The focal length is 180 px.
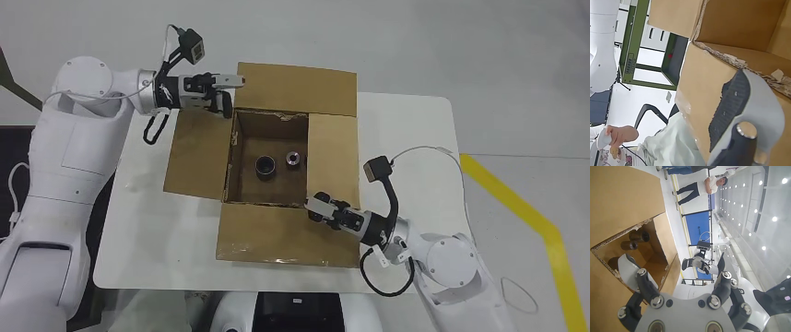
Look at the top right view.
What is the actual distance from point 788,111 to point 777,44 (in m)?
0.23

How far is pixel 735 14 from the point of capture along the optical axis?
311 mm

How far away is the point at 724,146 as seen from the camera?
0.270ft

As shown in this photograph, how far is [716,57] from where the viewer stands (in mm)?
242

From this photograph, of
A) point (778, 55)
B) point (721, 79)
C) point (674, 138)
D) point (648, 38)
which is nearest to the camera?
point (721, 79)

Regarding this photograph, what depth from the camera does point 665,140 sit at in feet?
2.24

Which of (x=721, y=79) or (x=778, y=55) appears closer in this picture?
(x=721, y=79)

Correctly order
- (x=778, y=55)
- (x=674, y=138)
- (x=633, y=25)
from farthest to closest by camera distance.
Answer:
(x=633, y=25), (x=674, y=138), (x=778, y=55)

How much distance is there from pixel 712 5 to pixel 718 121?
23.8 cm

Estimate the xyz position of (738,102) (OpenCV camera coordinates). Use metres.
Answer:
(0.022, 0.009, 0.093)

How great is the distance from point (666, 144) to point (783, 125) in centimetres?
63.9

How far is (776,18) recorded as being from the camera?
34.9cm

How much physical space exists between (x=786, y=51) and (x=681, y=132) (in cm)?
43.1

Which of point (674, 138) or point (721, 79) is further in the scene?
point (674, 138)

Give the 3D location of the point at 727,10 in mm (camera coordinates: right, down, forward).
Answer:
(59, -119, 301)

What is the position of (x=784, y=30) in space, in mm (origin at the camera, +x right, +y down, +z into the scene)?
(159, -91, 335)

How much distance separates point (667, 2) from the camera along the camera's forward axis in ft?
1.03

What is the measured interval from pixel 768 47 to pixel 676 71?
0.79 metres

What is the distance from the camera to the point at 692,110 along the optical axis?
0.28 metres

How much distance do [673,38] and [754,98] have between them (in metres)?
1.15

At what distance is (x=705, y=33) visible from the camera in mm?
300

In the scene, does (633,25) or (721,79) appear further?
(633,25)

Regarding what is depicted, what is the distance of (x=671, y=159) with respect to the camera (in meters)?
0.63
